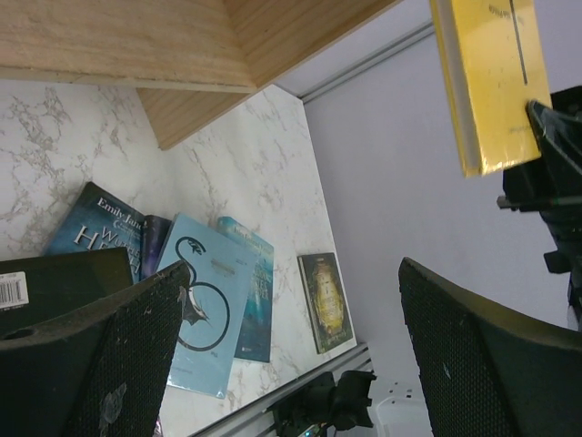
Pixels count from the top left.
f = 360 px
<question>When the yellow book is moved to the barcode sticker, does it go right or left in the photo? Return JSON.</question>
<answer>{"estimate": "left"}</answer>
<question>Relative to where the barcode sticker is, is the yellow book closer to the lens or farther from it? Return JSON.</question>
<answer>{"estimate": "closer"}</answer>
